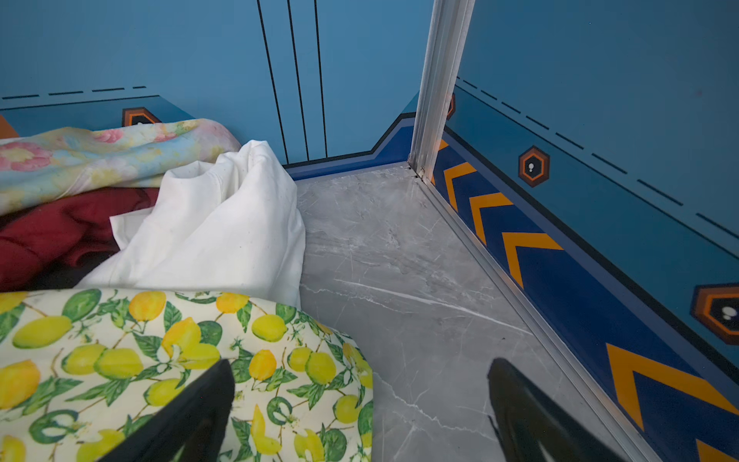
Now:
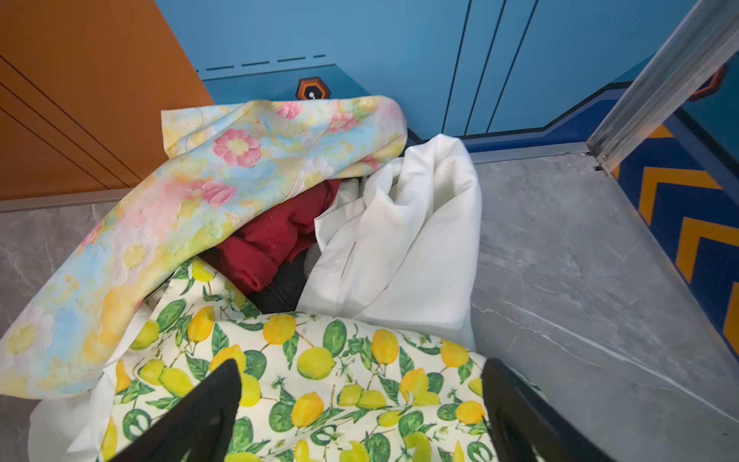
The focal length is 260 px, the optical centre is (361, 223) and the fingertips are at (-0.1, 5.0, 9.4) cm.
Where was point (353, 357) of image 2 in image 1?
[100, 317]
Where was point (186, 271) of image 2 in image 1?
out of view
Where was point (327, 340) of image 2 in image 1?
[70, 307]
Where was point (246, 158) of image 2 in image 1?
[25, 165]
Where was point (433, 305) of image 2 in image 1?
[223, 267]
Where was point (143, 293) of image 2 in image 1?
out of view
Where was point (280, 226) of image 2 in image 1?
[52, 221]
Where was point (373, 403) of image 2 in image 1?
[121, 363]
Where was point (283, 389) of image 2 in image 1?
out of view
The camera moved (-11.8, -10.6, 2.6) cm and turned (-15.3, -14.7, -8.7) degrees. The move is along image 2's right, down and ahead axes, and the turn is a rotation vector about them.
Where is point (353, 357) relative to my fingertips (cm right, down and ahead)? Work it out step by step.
Same point in image 1: (100, 317)
Lens distortion: small
Corrected for the turn = (100, 317) rotated by (15.3, 14.7, 8.7) degrees = (211, 207)
Shift in y = 207 - 357 = -150 px
Pixels from centre = 207 - 223 = -16 px
Depth = (focal length * move down - pixels from centre * move ahead) / shift = (260 * (-10.6) - (-16) * 2.6) / (-150) = (-2756 - (-41.6)) / (-150) = -2714.4 / (-150) = 18.1 cm
Right of the camera ≈ -0.5 cm
Down from the camera ≈ 8.7 cm
From the fingertips = (right, down, depth) - fingertips = (-0.5, 8.7, 18.1) - (-0.1, 5.0, 9.4) = (-0.4, 3.7, 8.7) cm
If I closed now, would that point be between the fingertips? no
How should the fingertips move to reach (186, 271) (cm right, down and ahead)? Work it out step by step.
Same point in image 1: out of view, so can't triangulate
Depth ≈ 21.7 cm
Right of the camera ≈ -14.6 cm
Down from the camera ≈ 3.8 cm
From the fingertips = (right, down, depth) - fingertips = (-14.6, 3.8, 21.7) - (-0.1, 5.0, 9.4) = (-14.5, -1.2, 12.3) cm
If I closed now, would that point be between the fingertips? no
